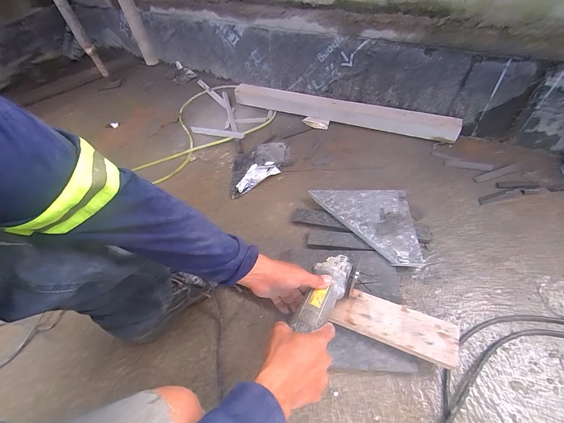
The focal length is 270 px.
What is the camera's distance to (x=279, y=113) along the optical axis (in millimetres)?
1106

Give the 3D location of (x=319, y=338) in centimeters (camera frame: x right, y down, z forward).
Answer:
(5.4, 18.7, 39.4)

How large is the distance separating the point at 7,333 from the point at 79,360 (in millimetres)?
206

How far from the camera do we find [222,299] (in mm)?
641

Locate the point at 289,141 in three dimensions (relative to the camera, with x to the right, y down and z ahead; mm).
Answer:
(30, -264, 1009)

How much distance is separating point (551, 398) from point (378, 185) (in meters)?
0.562

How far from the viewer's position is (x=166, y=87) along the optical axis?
1.395 m

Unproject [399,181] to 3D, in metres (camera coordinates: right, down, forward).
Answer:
(0.358, -0.092, 0.821)

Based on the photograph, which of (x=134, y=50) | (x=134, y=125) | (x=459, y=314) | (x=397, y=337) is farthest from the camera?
(x=134, y=50)

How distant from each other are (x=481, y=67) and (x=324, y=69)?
1.670ft

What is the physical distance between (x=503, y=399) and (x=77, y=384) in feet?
2.721

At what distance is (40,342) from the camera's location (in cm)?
61.4

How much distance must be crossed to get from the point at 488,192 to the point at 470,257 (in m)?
0.245

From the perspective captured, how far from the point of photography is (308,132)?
1040 millimetres

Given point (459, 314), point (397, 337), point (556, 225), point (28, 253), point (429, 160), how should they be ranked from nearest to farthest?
point (28, 253)
point (397, 337)
point (459, 314)
point (556, 225)
point (429, 160)

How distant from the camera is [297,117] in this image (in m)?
1.084

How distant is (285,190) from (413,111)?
549 mm

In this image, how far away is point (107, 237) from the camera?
0.309 metres

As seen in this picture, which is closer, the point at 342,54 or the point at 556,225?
the point at 556,225

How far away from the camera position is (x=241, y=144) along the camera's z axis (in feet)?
3.332

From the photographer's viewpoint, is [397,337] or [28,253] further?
[397,337]

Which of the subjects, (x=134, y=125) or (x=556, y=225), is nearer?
(x=556, y=225)

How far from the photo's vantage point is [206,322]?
61.1cm
